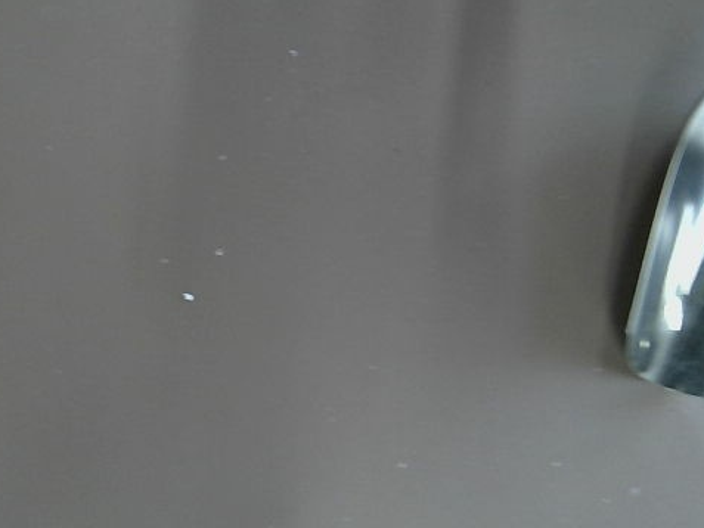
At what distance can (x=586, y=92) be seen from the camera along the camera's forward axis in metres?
0.315

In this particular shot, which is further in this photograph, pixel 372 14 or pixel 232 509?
pixel 372 14

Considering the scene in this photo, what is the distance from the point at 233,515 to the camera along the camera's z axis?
0.290 metres

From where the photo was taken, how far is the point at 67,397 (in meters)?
0.289

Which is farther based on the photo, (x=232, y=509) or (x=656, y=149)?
(x=656, y=149)

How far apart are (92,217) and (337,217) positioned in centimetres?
10.8

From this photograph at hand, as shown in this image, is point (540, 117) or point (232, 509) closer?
point (232, 509)

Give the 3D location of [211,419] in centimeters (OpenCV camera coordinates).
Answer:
(-6.1, 6.8, 29.3)

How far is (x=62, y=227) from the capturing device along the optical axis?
11.59 inches

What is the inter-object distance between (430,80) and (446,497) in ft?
0.606

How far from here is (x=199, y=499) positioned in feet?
0.951

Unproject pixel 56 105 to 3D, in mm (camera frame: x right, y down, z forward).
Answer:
(-132, -71, 298)

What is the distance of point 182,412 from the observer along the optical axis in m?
0.292

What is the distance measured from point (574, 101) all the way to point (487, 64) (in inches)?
1.67

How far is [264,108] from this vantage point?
0.305 metres

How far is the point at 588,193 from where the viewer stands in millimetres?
311

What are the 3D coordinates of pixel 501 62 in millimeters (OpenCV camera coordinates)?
(67, -91, 314)

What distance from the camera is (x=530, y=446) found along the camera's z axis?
0.990 ft

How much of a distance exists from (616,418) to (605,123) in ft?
0.430

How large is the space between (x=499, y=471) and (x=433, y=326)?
0.068 m

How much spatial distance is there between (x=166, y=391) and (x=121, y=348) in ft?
0.088
